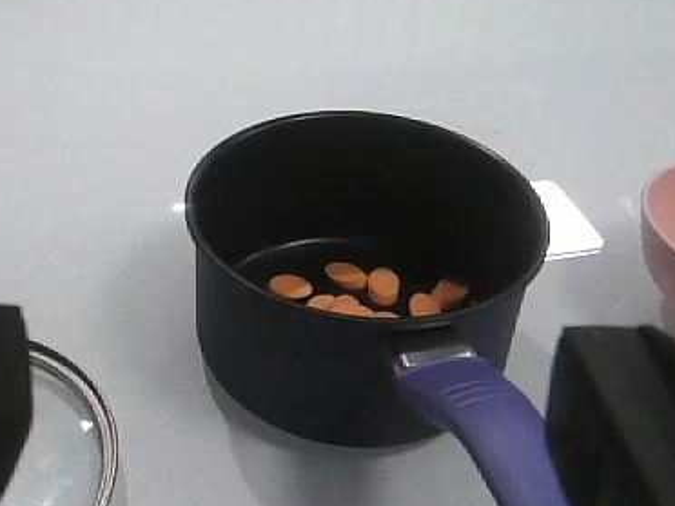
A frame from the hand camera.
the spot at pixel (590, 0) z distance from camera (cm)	86
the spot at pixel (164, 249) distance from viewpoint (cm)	51
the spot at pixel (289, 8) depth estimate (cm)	80
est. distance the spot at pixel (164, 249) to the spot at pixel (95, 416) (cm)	13
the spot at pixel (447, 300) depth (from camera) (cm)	48
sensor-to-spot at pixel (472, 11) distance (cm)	82
